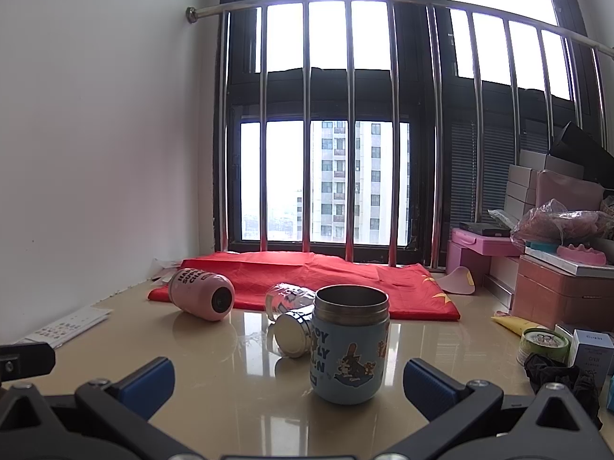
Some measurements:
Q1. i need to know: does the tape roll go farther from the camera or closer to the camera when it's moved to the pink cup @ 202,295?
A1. farther

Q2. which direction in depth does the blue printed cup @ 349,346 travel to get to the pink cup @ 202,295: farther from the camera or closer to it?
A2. farther

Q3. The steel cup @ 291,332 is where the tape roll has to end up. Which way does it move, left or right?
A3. left

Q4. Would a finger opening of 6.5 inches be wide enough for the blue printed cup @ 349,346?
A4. yes

